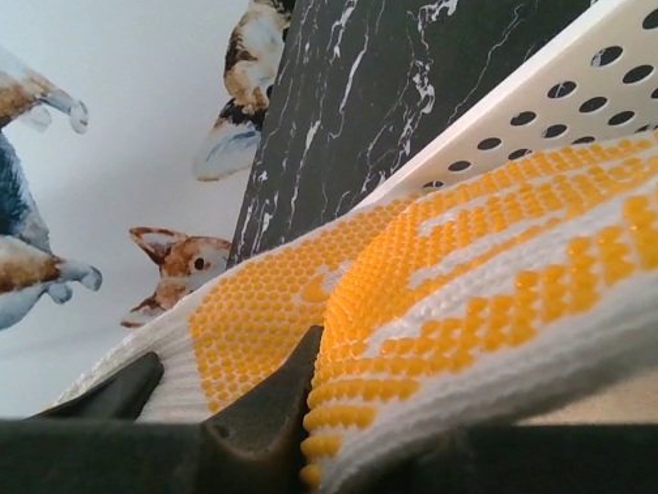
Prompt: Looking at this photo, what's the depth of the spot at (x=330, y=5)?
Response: About 433mm

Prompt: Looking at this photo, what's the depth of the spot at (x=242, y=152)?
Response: About 617mm

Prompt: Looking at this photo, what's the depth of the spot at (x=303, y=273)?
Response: About 177mm

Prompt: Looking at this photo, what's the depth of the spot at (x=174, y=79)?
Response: About 545mm

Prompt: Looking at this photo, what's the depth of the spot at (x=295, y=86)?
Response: About 479mm

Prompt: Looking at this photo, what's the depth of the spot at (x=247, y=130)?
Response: About 606mm

